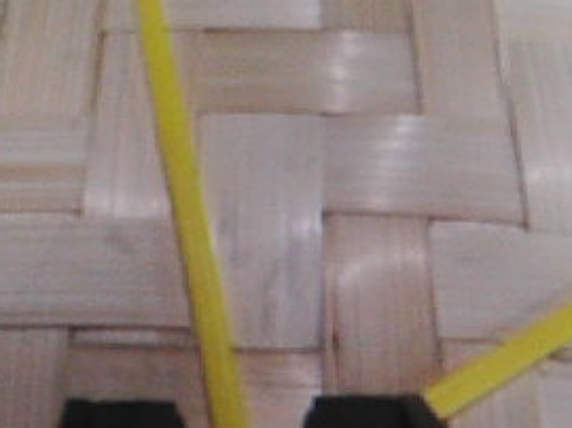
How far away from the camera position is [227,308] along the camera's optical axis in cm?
13.8

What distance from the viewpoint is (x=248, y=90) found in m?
0.151

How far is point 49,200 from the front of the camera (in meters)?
0.145

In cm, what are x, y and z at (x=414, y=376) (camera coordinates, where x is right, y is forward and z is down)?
(1.6, 13.6, 2.1)

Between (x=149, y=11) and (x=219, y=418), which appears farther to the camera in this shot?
(x=149, y=11)

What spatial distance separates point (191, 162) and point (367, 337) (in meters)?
0.035

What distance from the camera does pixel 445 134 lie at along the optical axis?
0.491ft

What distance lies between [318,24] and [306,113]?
0.052 ft

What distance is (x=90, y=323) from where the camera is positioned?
13.9 centimetres

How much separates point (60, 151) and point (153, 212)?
0.017m

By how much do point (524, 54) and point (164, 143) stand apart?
0.181ft

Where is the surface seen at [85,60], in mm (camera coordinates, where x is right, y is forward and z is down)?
(-30, 154, -23)

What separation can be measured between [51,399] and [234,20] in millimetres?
62

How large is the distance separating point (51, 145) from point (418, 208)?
0.174 ft

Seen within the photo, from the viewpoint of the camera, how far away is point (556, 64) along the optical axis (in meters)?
0.157

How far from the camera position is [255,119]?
149mm

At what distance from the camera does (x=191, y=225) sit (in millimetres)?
142

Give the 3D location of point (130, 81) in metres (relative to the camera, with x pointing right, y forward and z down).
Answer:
(-0.023, 0.152, -0.019)

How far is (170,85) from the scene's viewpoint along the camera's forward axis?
0.496 feet

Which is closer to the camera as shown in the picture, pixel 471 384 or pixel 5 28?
pixel 471 384
